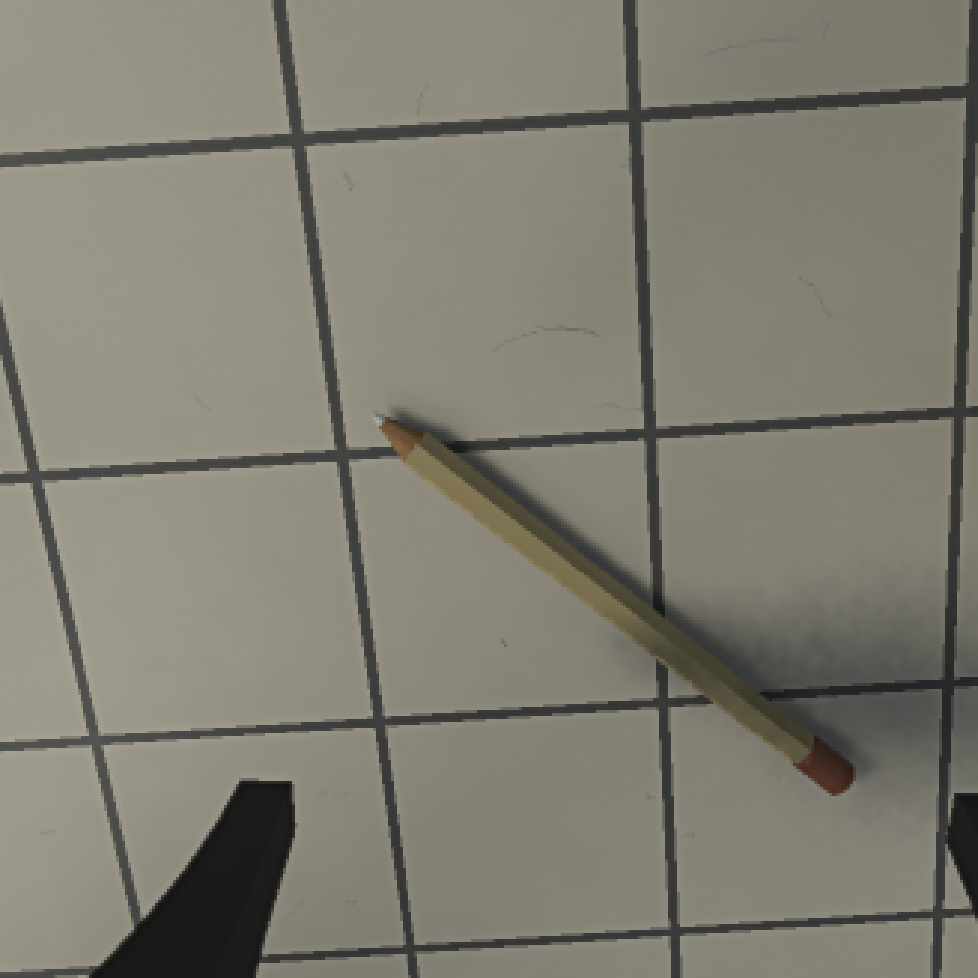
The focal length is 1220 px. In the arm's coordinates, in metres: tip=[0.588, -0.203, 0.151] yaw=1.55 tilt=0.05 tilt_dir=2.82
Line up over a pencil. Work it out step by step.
Pencil: at (615, 603)
Where the gripper would land: (604, 605)
Offset right in the picture ~ 0.003 m
Offset up in the picture ~ 0.000 m
Picture right, in the arm's axes = (cos(yaw), sin(yaw)) = (cos(1.55), sin(1.55)) = (0.021, 1.000)
Picture up, in the arm's axes = (-sin(yaw), cos(yaw)) = (-1.000, 0.021)
Move = offset right * picture right + offset up * picture up = 0.003 * (0.021, 1.000) + 0.000 * (-1.000, 0.021) = (0.000, 0.003) m
Goal = tip + move = (0.588, -0.203) + (0.000, 0.003) = (0.588, -0.200) m
Length of the move = sqrt(0.000**2 + 0.003**2) = 0.003 m
Lined up before the move (within 0.02 m)? 0.003 < 0.02, so yes
